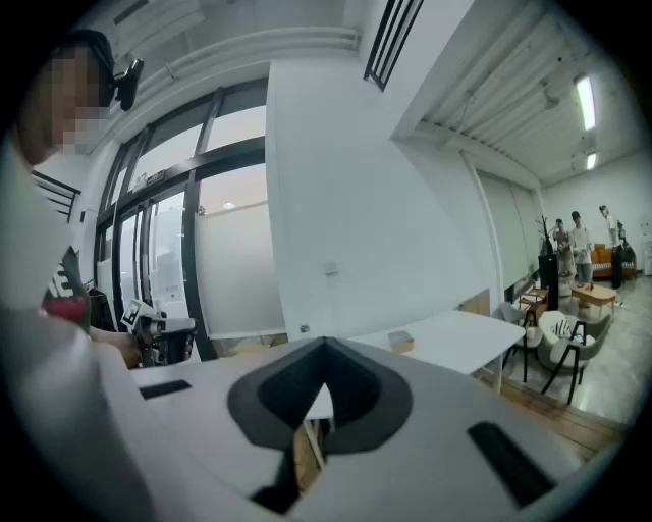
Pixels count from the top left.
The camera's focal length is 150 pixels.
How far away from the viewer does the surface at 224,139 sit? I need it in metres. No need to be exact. around 1.42 m
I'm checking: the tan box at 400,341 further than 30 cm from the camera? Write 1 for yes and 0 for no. 1
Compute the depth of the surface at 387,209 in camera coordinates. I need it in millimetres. around 1131 mm
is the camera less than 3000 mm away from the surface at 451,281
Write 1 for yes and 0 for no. 1
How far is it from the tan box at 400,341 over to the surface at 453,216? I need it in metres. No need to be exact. around 1.31 m
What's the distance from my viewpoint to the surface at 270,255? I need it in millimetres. around 1314 mm
